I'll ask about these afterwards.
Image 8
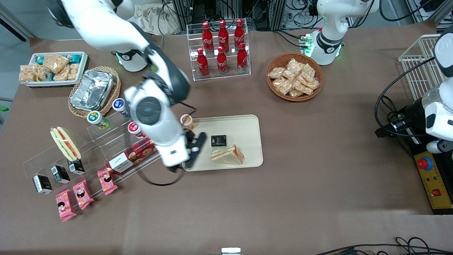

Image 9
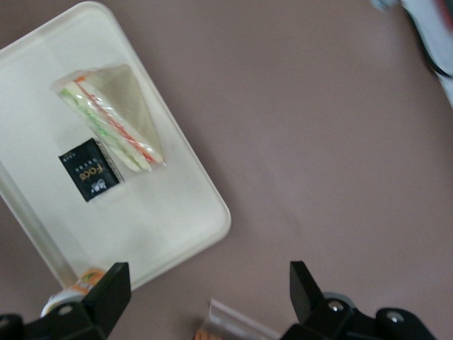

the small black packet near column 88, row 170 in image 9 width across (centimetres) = 5.6
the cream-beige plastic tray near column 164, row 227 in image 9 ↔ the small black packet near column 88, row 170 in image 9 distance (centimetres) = 13.0
